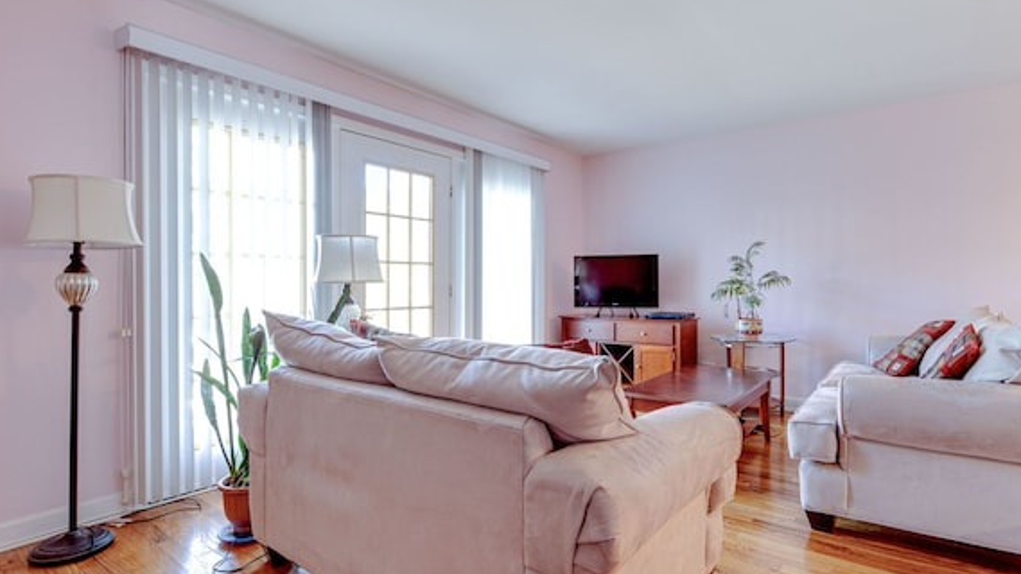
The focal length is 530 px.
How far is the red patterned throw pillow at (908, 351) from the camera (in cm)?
263.2
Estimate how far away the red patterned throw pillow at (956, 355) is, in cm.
210.5
